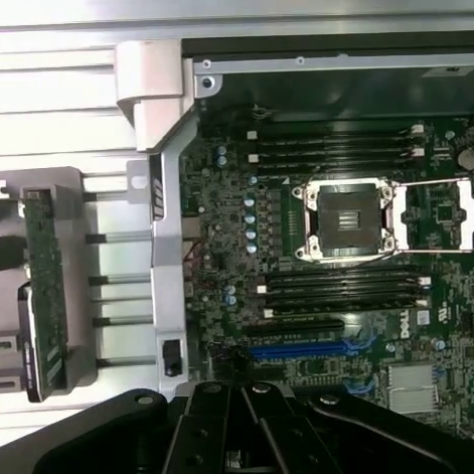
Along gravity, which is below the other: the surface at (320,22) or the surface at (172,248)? The surface at (320,22) is lower.
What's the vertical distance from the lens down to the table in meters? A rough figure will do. It's 0.38 m up.
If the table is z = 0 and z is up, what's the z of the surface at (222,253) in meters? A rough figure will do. Its height is 0.02 m.
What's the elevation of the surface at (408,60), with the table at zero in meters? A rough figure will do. Its height is 0.17 m.
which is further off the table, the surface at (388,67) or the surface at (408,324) The surface at (388,67) is higher.
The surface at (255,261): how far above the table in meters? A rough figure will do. Its height is 0.02 m.
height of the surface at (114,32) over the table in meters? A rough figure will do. It's 0.00 m up.
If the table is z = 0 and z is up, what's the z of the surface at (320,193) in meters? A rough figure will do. It's 0.02 m up.
